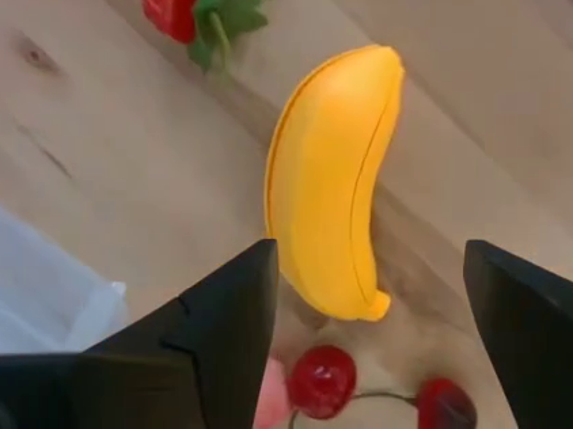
In the plane at right angles to the fingers, the tool must move to align with the small red round toy fruit at pixel (321, 383) by 18 millimetres left and 70 millimetres down.
The gripper is lined up with the strawberry at pixel (200, 3) once it moves 53 millimetres left and 60 millimetres up.
To line the gripper up with the banana at pixel (336, 125), it needs to move 12 millimetres left.
From the look of it, the strawberry at pixel (200, 3) is 132 millimetres from the camera.
The forward distance from the fingertips along the approach axis to the banana at pixel (336, 125) is 32 millimetres.
